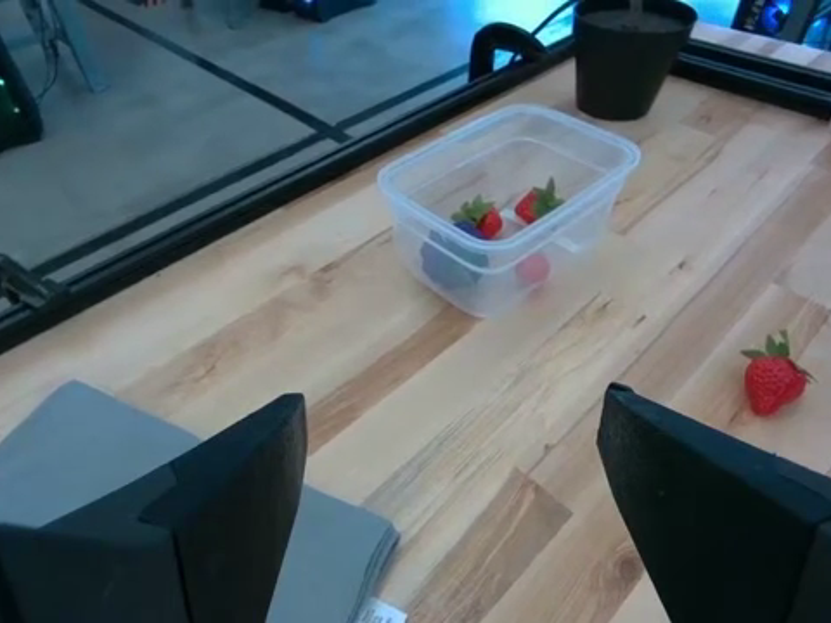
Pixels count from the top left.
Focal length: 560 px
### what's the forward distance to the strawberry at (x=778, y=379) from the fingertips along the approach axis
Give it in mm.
Around 207 millimeters forward.

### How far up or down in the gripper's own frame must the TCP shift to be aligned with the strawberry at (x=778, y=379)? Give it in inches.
Move the gripper 3.7 inches down.

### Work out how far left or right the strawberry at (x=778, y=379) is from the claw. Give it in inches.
Approximately 8.6 inches right.

